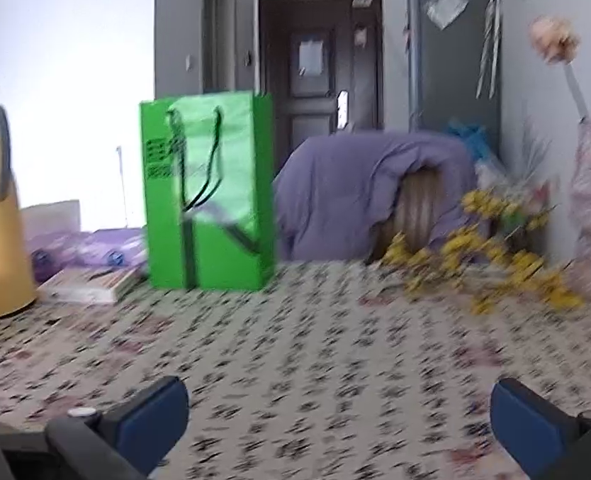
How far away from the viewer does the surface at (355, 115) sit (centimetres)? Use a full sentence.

The z-distance from the camera to the surface at (355, 115) is 493.9 cm.

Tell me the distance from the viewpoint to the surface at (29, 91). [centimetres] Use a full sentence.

The range from the camera to the surface at (29, 91) is 299.7 cm.

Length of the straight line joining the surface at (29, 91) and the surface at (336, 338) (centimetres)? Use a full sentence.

Measured in 3D, the distance from the surface at (29, 91) to the surface at (336, 338) is 318.7 cm.

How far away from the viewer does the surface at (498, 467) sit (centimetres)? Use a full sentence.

The surface at (498, 467) appears at a camera distance of 33.1 cm.

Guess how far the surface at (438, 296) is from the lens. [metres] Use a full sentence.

Relative to the camera, the surface at (438, 296) sits at a depth of 0.681 m.

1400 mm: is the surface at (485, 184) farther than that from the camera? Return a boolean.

True

